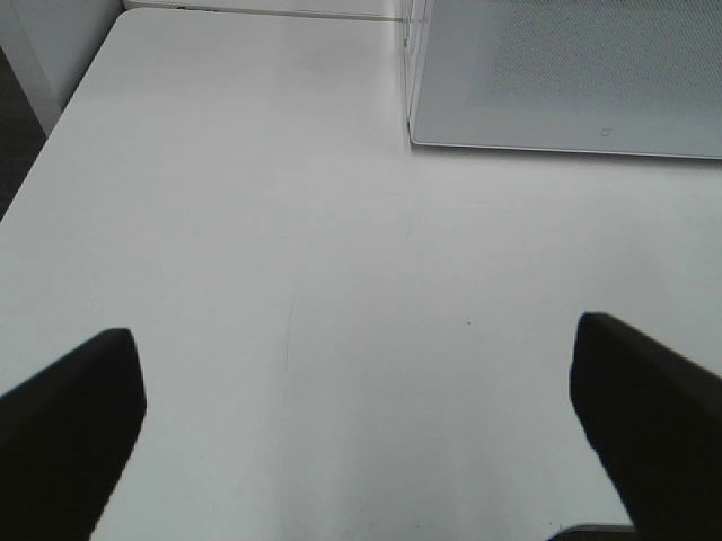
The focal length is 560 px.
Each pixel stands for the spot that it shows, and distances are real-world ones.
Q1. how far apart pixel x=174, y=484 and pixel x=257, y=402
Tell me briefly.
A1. The 3D distance between pixel x=174, y=484 and pixel x=257, y=402 comes to 6.9cm.

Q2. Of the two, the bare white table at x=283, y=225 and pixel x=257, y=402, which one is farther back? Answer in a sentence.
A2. Out of the bare white table at x=283, y=225 and pixel x=257, y=402, the one further from the camera is the bare white table at x=283, y=225.

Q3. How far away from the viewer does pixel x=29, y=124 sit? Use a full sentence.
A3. The distance between the camera and pixel x=29, y=124 comes out to 62.6cm.

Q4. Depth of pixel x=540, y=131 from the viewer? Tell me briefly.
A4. From the viewpoint of this photo, pixel x=540, y=131 is 51.8cm away.

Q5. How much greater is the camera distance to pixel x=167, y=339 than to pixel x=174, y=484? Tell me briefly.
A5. The difference in camera distance, pixel x=167, y=339 minus pixel x=174, y=484, is 6.2cm.

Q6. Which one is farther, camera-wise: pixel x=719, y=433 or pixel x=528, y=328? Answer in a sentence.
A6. Comparing how far pixel x=719, y=433 and pixel x=528, y=328 are from the camera, the farther is pixel x=528, y=328.

